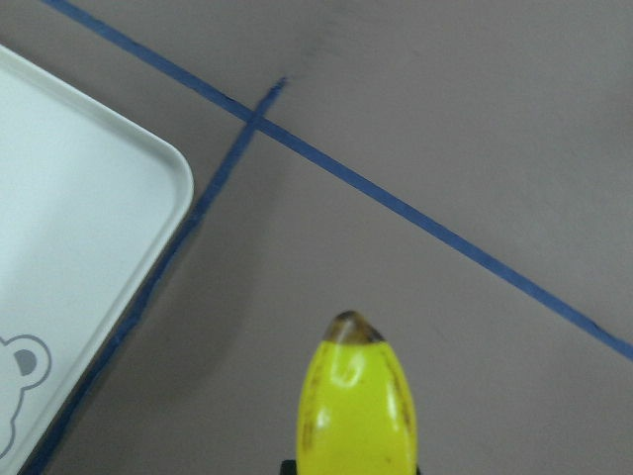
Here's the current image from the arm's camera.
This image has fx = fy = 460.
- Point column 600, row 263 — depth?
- 13.8 in, roughly.
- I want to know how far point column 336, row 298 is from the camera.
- Looks like 12.9 in.
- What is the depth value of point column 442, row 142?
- Depth: 13.7 in.
